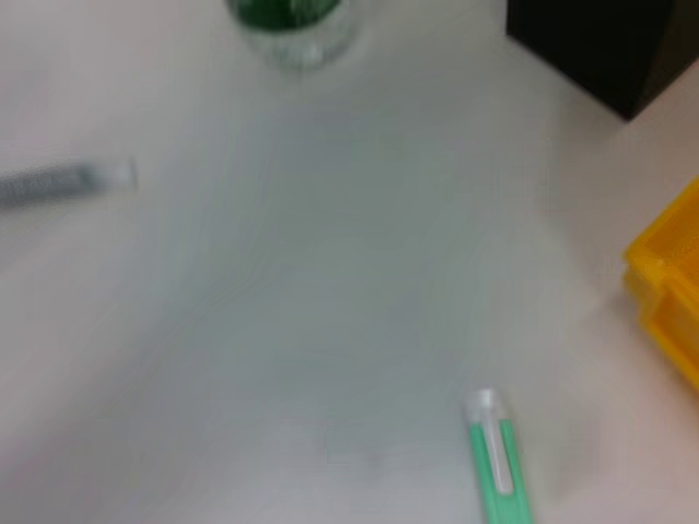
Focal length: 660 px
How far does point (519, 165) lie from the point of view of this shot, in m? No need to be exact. ~0.29 metres
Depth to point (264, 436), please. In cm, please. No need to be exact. ~26 centimetres
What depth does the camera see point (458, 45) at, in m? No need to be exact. ~0.31 metres
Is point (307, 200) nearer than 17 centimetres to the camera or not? No
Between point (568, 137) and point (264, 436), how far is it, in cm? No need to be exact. ~18 centimetres
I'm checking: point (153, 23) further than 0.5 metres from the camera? No
